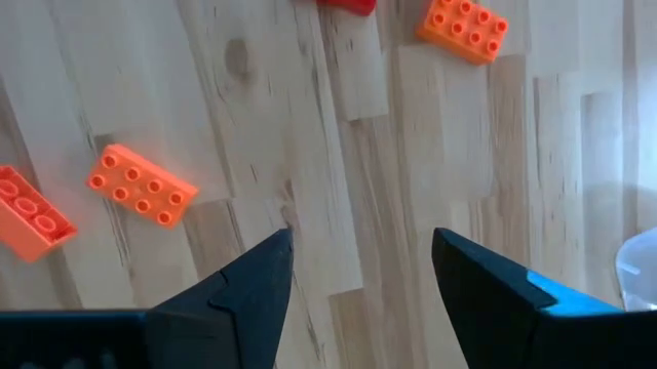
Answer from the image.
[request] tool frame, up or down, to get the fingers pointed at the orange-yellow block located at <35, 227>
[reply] down
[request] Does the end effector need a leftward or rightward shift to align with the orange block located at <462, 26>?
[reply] right
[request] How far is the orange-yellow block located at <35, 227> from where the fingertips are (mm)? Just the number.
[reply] 227
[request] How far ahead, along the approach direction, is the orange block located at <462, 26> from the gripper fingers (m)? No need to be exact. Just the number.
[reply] 0.17
